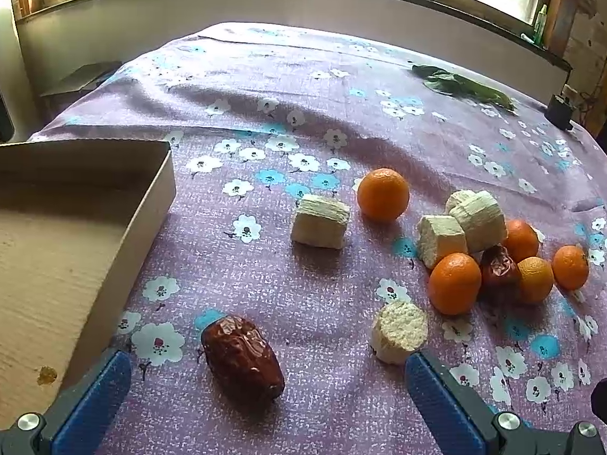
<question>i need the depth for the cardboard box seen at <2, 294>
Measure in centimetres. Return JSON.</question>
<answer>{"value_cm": 15.2}</answer>
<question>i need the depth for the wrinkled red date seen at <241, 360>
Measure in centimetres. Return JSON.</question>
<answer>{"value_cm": 13.0}</answer>
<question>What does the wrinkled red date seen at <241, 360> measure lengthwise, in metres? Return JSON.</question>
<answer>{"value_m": 0.042}</answer>
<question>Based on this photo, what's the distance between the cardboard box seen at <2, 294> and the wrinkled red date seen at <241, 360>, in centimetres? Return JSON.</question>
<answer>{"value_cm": 15.7}</answer>
